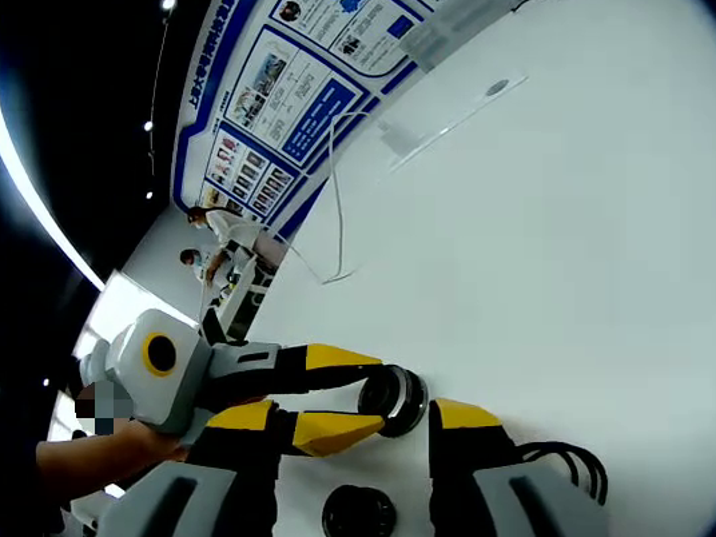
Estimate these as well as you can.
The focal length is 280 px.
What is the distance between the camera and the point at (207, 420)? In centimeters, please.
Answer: 14.6 cm
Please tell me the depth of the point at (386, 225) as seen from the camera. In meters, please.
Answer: 0.336 m
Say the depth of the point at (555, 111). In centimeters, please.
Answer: 17.2 cm
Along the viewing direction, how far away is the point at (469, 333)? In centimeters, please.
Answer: 14.9 cm
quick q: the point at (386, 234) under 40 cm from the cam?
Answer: yes
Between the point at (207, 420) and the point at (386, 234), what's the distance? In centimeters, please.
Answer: 25.8 cm
